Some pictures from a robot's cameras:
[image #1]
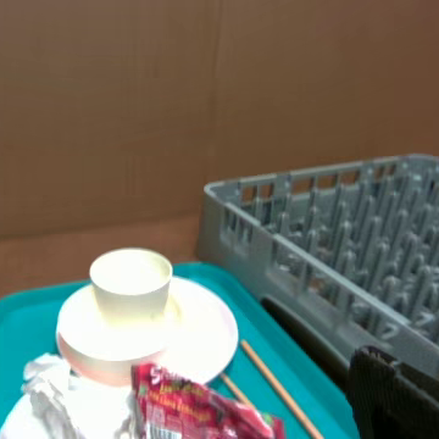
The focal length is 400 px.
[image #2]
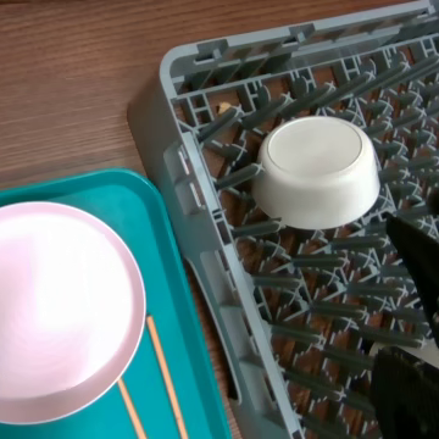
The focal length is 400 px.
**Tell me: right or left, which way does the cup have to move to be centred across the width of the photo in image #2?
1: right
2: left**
2

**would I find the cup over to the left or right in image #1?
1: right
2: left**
2

